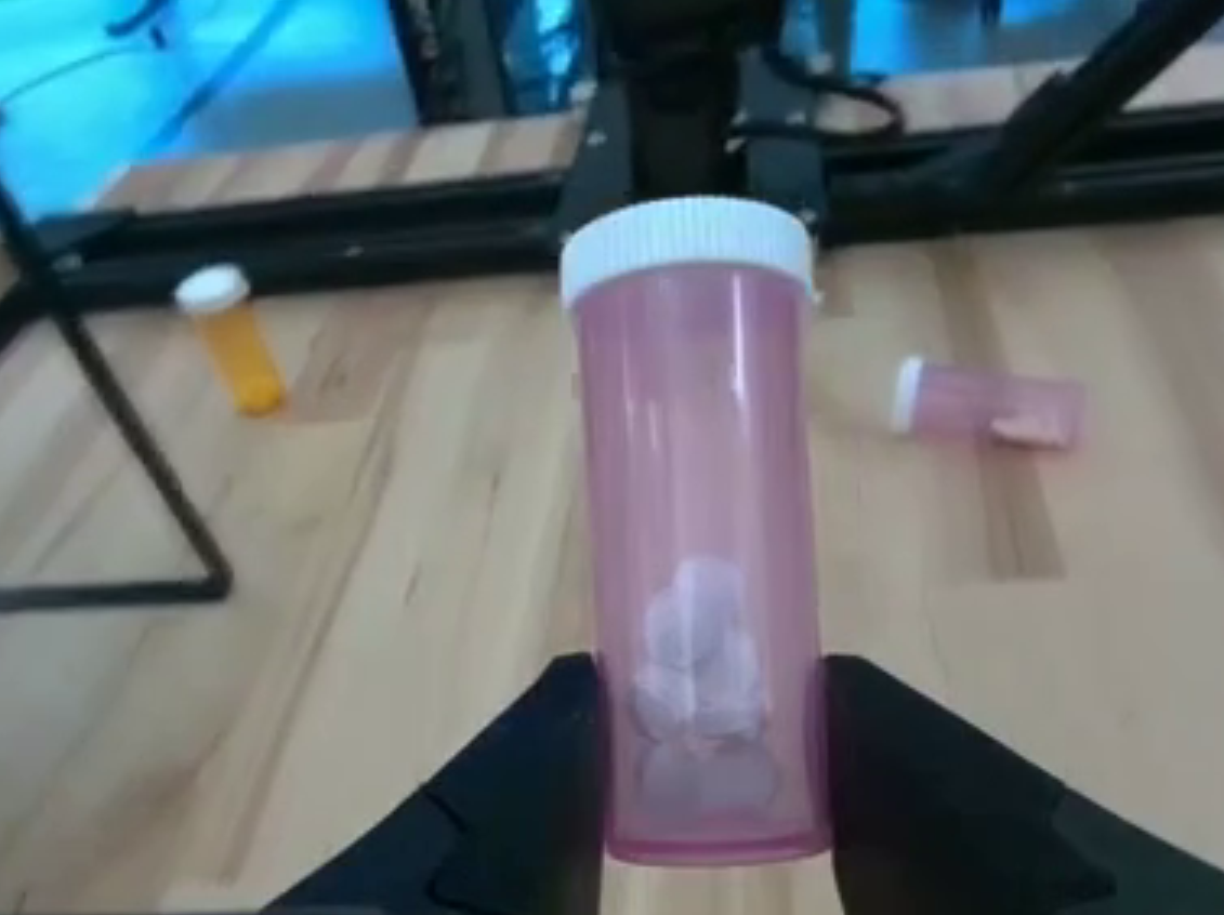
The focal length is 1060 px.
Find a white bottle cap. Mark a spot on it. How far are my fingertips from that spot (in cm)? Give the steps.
Where the fingertips would meet: at (705, 710), depth ≈ 11.0 cm
White bottle cap: at (702, 228), depth ≈ 10.1 cm
Forward = object depth − fingertip depth = 10.1 − 11.0 = -0.9 cm
Right of the fingertips ≈ -0.1 cm
Down from the fingertips ≈ -4.8 cm
Total distance = √(forward² + right² + down²) = √((-0.9)² + (-0.1)² + (-4.8)²) = 4.9 cm
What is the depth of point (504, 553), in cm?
37.8
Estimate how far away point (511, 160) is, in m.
0.60
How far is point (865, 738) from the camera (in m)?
0.09
